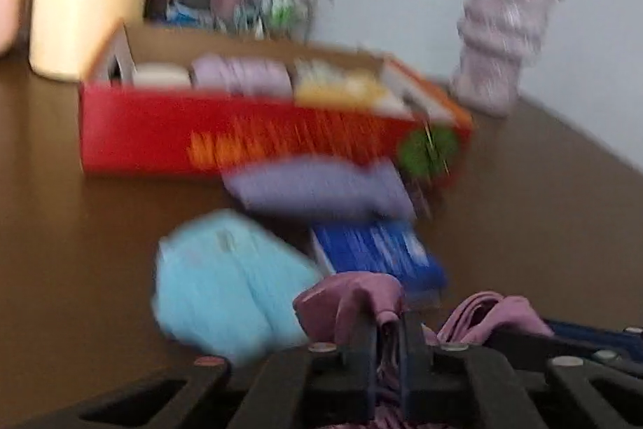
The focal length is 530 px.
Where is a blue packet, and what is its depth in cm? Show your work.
Position in the image: (379, 252)
Endpoints: (313, 225), (444, 275)
Apparent size = sqrt((444 - 313)^2 + (275 - 225)^2) = 140 px
True size ≈ 8.7 cm
Depth = focal length * true size / apparent size = 530 * 8.7 / 140 = 32.9 cm
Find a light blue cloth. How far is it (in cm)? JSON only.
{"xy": [221, 287], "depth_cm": 24.5}
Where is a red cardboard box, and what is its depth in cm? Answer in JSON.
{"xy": [253, 136], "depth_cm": 38.0}
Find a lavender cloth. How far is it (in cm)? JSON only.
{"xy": [316, 185], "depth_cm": 33.0}
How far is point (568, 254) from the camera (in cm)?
44.1
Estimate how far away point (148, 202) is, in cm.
34.1
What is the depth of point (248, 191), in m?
0.325
